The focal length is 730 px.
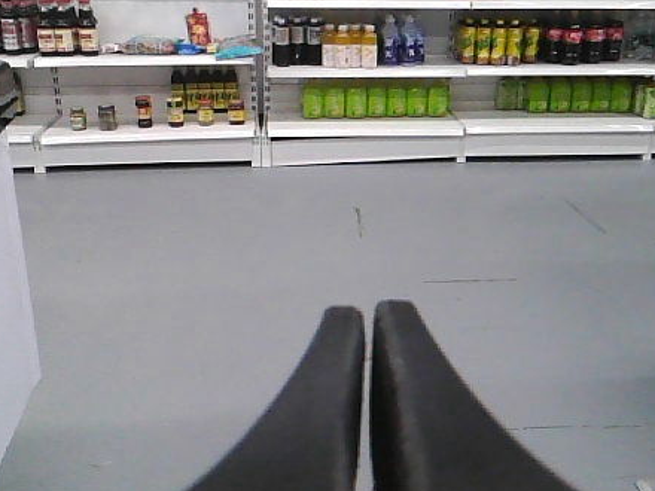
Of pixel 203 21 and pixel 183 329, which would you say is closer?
pixel 183 329

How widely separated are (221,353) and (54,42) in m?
1.842

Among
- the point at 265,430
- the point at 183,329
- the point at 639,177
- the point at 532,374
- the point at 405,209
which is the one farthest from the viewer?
the point at 639,177

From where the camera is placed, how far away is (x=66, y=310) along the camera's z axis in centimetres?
210.0

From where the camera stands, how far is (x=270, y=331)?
1989mm

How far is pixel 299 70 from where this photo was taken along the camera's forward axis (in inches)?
126.19

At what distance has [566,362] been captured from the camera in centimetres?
184.1

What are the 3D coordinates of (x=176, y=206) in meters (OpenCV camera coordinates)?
(-0.567, -0.150, 2.812)

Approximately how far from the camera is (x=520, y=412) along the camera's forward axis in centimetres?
166.1

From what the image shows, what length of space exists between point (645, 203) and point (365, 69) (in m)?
1.290

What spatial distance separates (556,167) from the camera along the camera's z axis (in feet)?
10.636

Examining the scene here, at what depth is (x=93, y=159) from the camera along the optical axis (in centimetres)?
317.3

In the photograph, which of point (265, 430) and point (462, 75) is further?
point (462, 75)

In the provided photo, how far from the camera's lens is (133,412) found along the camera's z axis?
1683 mm

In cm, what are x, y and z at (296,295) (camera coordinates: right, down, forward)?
(-8.7, 14.3, 216.6)

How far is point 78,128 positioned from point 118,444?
6.524 ft

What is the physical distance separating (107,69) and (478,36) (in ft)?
5.589

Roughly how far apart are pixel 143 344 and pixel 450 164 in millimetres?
1796

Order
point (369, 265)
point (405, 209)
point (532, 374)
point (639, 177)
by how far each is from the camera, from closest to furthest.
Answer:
1. point (532, 374)
2. point (369, 265)
3. point (405, 209)
4. point (639, 177)

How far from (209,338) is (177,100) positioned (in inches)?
61.84

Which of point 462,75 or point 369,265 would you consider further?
point 462,75

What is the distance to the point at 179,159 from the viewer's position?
3202mm

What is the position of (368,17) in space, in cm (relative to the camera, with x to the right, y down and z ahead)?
(18.6, -104.4, 328.2)
